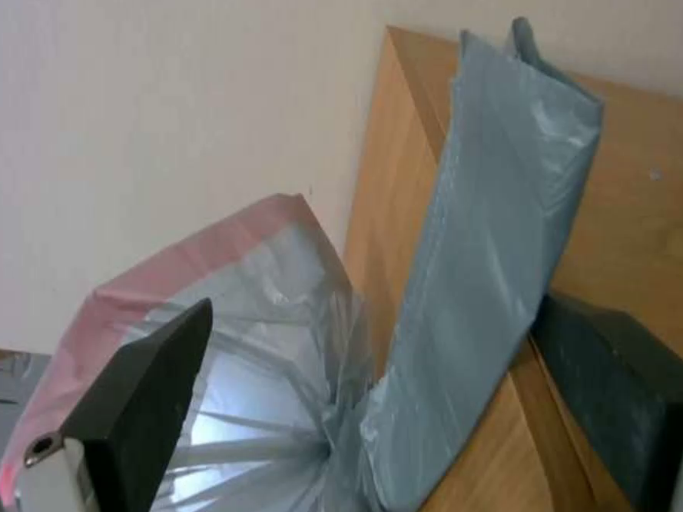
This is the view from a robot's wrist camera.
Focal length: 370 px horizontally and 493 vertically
Query: Looking at this photo, what's the depth of the spot at pixel (x=112, y=164)? In centimetres, please. Just the number.
Result: 40.8
Query: Estimate the camera's range to the bag located at (x=489, y=237). In centimetres, please. Just the number.
Result: 12.5
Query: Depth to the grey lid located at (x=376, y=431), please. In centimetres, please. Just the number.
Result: no grey lid in this image
Query: Does the spot at pixel (x=269, y=45) lie farther from the camera than the spot at pixel (x=491, y=454)? Write 1 for yes and 0 for no.
Result: 1
